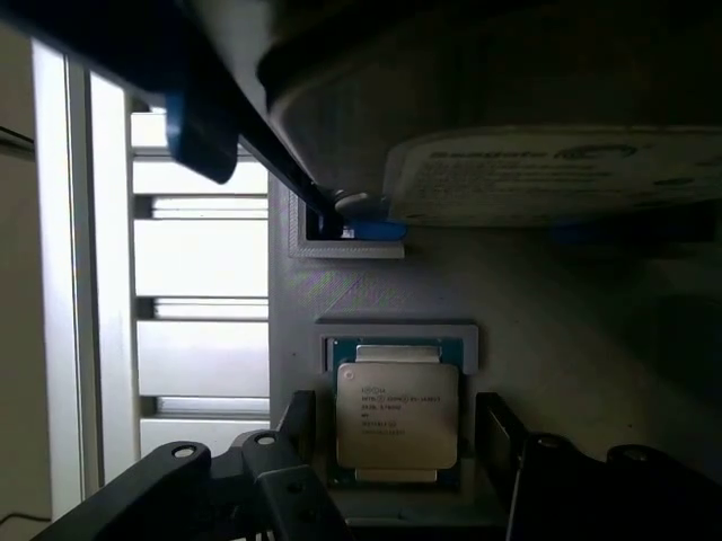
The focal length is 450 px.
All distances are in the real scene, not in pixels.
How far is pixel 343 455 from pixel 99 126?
0.499ft

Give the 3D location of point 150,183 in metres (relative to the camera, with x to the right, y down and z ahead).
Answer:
(-0.080, -0.035, 0.169)

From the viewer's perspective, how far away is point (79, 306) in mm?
171

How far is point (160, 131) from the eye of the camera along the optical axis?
0.168 meters

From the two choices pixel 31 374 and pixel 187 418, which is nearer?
pixel 187 418

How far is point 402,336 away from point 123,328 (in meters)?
0.108

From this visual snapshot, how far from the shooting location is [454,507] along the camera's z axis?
0.154 meters

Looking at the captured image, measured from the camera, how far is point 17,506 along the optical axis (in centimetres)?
105.0

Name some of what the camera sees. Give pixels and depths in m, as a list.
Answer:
- grey fixture (469, 346): 0.151 m
- cpu (397, 415): 0.150 m

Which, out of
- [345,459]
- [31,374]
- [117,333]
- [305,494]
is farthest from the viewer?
[31,374]

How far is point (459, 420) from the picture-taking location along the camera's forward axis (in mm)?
159

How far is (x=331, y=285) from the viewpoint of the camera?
16.2 centimetres

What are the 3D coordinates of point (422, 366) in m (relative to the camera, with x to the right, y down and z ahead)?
(0.021, 0.031, 0.150)

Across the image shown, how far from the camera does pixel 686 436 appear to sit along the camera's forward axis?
16.2cm

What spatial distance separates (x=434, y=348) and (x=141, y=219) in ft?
0.397

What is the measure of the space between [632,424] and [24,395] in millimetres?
1265

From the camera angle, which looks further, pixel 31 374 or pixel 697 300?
pixel 31 374

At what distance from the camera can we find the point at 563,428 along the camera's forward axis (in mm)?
164
